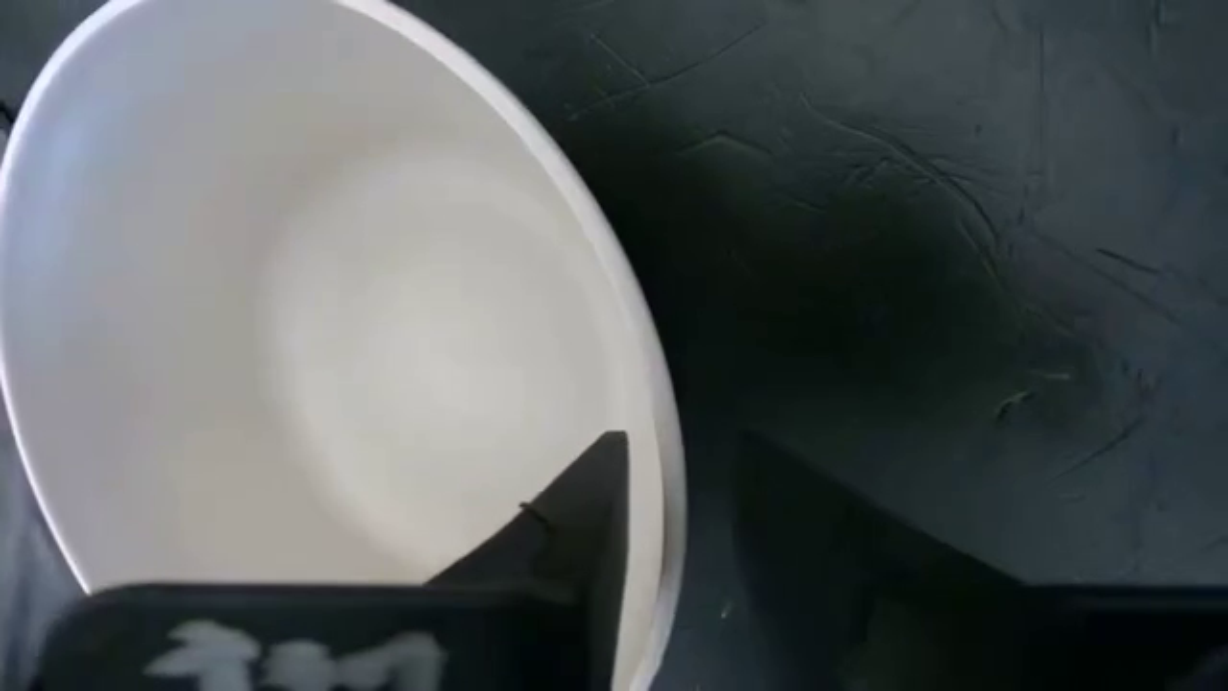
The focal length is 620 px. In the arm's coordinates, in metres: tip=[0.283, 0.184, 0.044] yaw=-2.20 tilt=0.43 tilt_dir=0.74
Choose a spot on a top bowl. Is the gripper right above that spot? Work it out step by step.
Top bowl: at (330, 336)
Spot straight below the gripper: (747, 367)
Offset right in the picture ≈ -0.129 m
Offset up in the picture ≈ -0.003 m
Picture right, in the arm's axes = (cos(yaw), sin(yaw)) = (cos(-2.20), sin(-2.20)) = (-0.589, -0.808)
Picture up, in the arm's axes = (-sin(yaw), cos(yaw)) = (0.808, -0.589)
Move = offset right × picture right + offset up × picture up = -0.129 × (-0.589, -0.808) + (-0.003) × (0.808, -0.589) = (0.074, 0.106) m
Goal = tip + move = (0.283, 0.184) + (0.074, 0.106) = (0.357, 0.290) m
Length of the move = √(0.074² + 0.106²) = 0.129 m
Lined up (within 0.02 m)? 0.129 ≥ 0.02, so no
